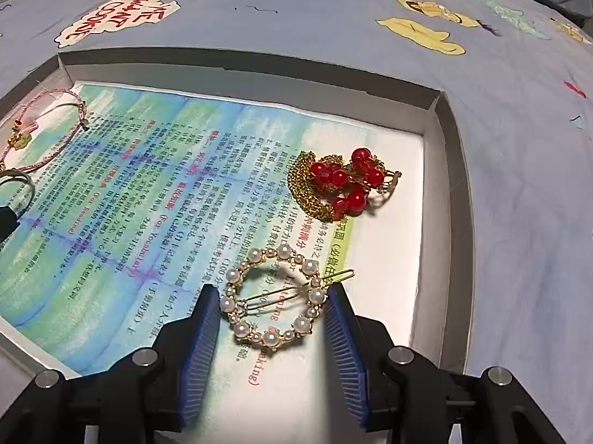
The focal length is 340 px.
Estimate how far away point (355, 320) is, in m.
0.094
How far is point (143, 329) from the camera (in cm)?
11.9
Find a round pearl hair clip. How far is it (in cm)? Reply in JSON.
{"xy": [245, 331], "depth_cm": 11.4}
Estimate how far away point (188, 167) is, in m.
0.171
